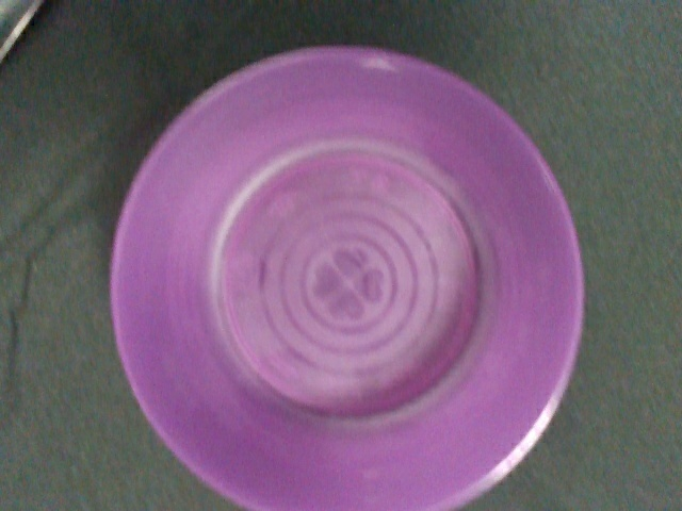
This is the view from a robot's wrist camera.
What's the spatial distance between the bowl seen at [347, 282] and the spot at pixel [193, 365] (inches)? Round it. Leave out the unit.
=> 2
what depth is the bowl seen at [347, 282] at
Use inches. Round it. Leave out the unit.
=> 8
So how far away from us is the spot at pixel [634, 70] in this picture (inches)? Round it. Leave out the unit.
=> 8
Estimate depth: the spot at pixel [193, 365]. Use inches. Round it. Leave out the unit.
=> 8
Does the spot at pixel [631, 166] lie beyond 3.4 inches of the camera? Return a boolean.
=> true
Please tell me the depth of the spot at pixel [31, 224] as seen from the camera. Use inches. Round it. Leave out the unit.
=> 8
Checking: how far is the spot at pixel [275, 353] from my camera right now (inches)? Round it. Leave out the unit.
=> 8
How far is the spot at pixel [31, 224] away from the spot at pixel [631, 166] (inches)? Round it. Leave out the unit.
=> 8
